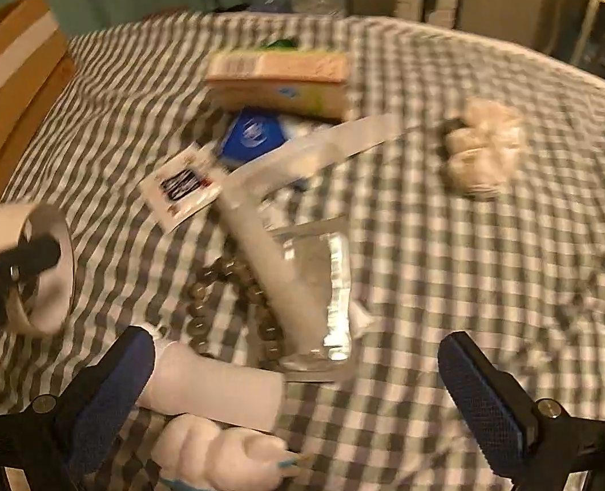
distance camera to the point at [47, 163]	29.7 cm
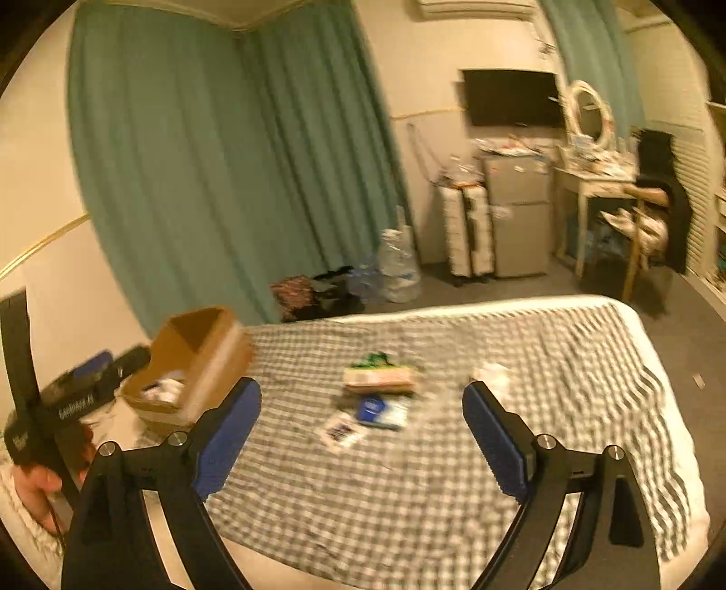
distance camera to the point at [561, 225]	158.6 cm
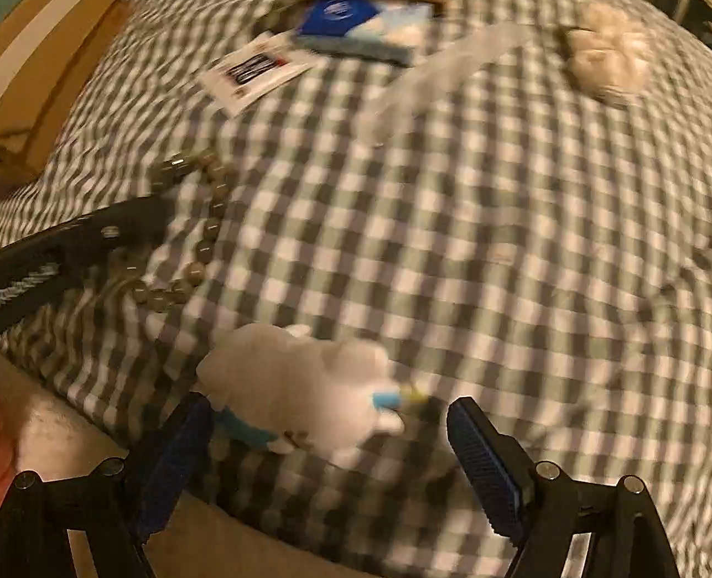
distance camera to the point at [126, 67]	21.4 cm
